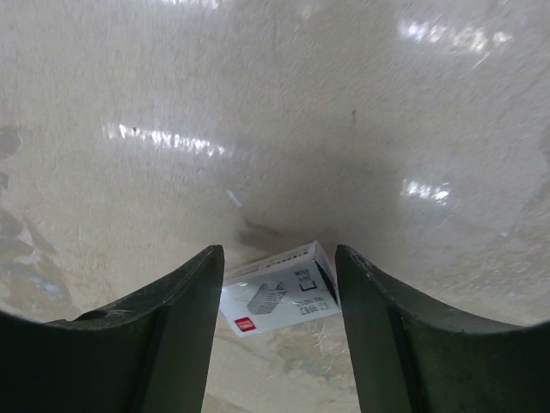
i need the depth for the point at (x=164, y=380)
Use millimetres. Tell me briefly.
The depth is 77 mm.
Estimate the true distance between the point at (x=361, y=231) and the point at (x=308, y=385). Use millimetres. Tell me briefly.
I get 109 mm.
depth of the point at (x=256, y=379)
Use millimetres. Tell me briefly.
Looks like 205 mm.
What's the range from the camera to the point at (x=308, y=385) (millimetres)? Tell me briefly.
Its depth is about 200 mm.
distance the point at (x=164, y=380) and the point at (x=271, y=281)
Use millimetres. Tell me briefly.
That's roughly 73 mm.
